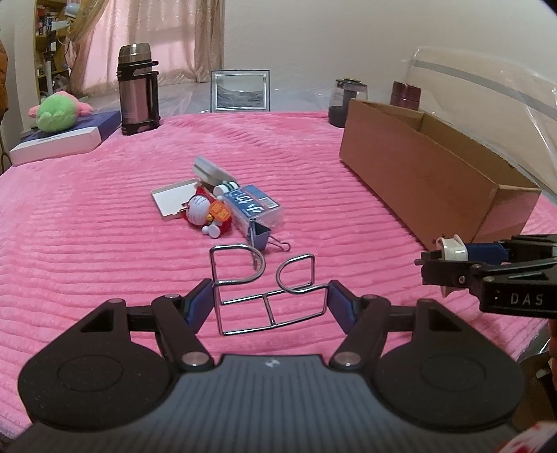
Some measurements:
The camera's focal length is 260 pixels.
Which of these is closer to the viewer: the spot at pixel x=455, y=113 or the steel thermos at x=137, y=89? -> the steel thermos at x=137, y=89
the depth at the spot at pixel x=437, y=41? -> 1.115 metres
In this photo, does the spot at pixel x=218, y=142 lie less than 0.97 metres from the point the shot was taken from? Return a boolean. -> true
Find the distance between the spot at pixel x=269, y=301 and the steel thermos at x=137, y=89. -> 0.708 metres
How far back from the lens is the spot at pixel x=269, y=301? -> 0.243 metres
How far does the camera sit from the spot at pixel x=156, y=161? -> 0.502 metres
